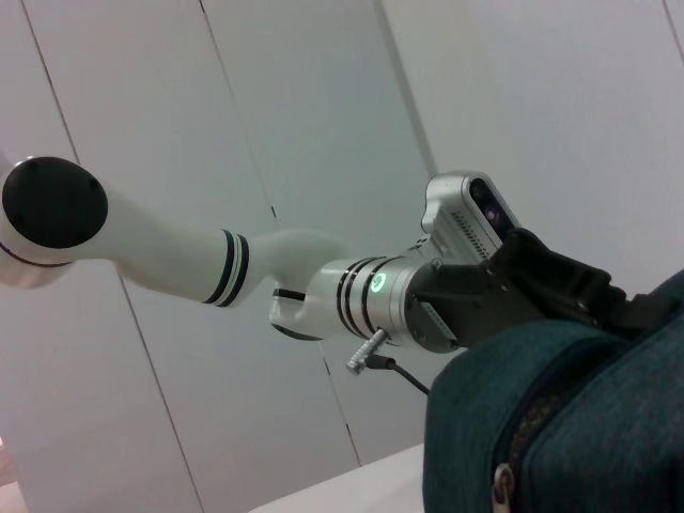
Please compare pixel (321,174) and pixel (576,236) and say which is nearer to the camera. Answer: pixel (576,236)
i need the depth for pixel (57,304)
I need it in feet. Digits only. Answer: 4.4
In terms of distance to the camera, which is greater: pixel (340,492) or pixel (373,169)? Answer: pixel (373,169)
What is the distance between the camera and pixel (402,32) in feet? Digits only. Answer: 4.2
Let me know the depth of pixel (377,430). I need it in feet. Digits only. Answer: 4.5
